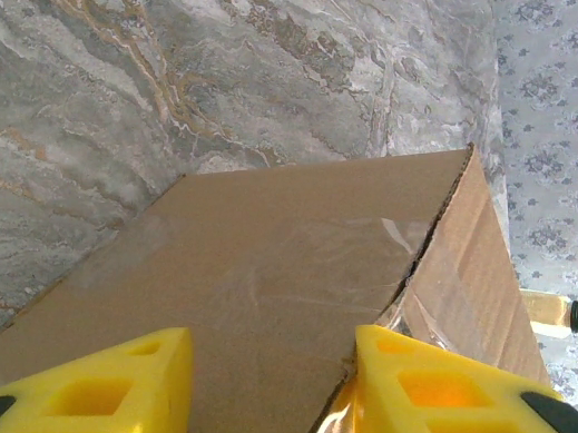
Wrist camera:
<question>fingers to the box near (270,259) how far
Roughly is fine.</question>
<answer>Distance is 0.04 m.</answer>
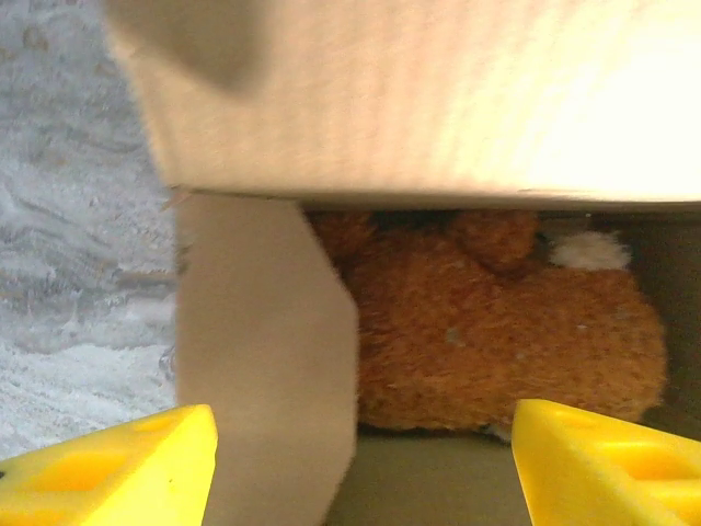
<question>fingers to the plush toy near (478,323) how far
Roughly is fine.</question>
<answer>Distance is 0.11 m.</answer>
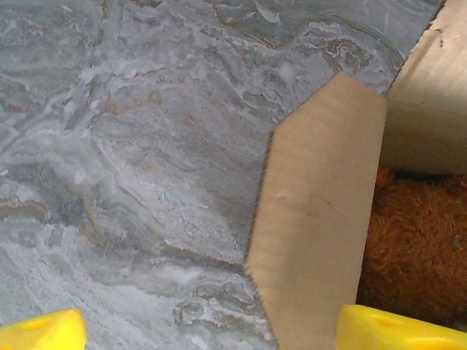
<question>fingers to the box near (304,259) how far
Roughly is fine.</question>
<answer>Distance is 0.06 m.</answer>
